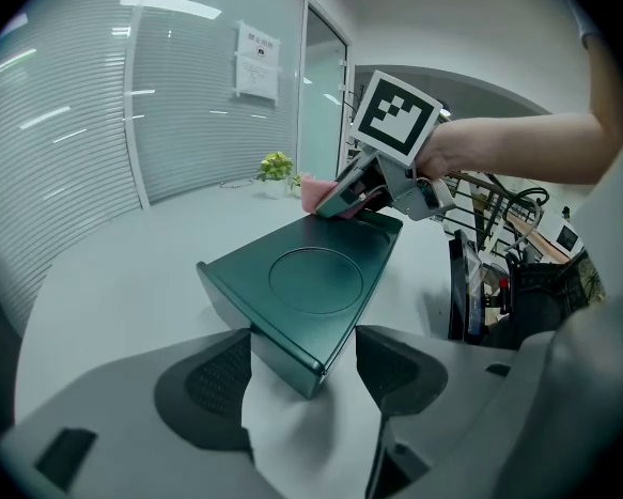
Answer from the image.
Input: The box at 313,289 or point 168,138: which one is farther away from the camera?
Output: point 168,138
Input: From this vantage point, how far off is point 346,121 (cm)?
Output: around 159.9cm
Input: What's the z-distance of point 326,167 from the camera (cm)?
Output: around 174.7cm
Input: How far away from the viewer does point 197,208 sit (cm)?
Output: around 44.4cm
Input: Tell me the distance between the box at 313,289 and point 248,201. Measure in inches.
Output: around 19.4in
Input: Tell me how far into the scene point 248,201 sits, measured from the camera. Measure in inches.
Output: around 20.0in
